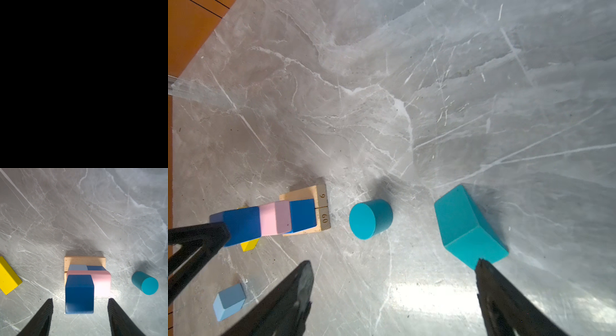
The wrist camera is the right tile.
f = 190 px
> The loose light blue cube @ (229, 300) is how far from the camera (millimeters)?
Depth: 307 mm.
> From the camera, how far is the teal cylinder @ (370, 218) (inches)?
It's roughly 6.4 in from the lens.
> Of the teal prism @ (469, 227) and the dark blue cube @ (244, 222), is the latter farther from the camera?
Yes
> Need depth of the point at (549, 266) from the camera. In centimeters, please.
Somewhere near 12.7 cm.
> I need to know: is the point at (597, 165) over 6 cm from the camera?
Yes
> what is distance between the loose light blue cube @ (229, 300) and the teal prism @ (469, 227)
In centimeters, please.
Around 39.3 cm.
